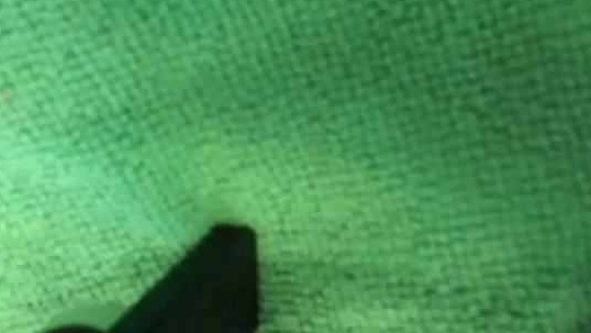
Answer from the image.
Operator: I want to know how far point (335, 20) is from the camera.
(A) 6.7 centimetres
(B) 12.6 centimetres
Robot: (B)
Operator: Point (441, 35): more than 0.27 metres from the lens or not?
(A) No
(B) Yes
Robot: (A)
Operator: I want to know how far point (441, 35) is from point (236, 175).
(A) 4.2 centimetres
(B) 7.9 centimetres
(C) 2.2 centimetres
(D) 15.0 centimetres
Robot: (A)
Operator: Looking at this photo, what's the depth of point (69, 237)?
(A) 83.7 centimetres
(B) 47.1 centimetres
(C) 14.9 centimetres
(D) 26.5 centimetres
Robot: (C)
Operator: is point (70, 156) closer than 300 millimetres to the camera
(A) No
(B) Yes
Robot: (B)
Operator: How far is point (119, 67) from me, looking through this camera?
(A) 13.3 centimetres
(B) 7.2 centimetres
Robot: (A)
